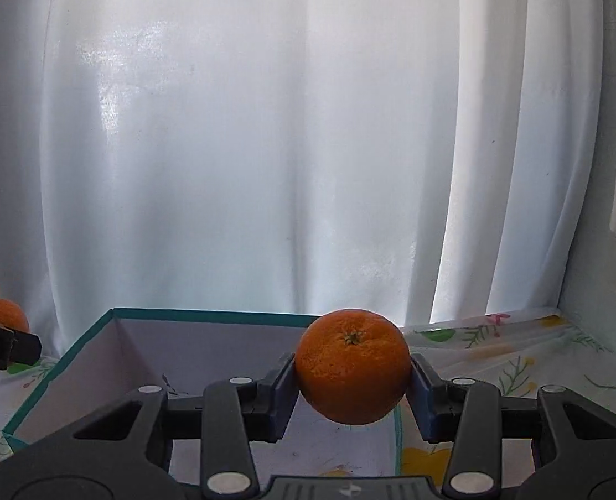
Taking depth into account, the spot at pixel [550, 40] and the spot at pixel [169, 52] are 0.47 m apart.
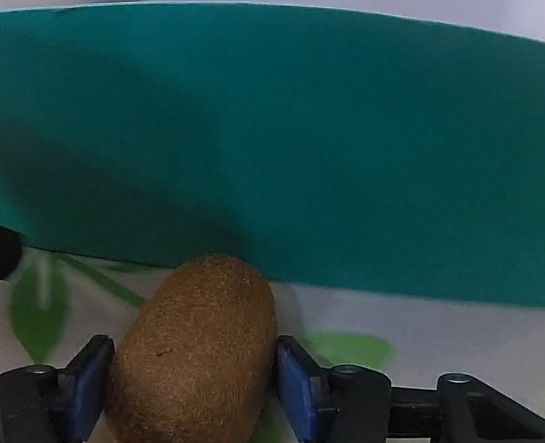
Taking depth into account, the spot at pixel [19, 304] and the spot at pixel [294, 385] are 0.12 m apart.
